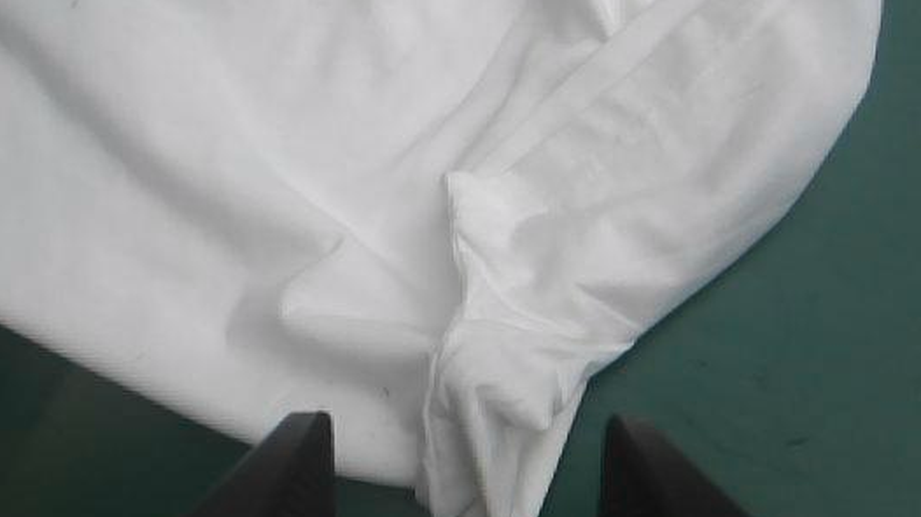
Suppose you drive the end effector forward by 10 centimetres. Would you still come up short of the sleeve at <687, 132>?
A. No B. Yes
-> B
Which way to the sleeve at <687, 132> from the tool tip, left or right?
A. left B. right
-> B
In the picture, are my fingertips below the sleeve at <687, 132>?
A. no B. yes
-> B
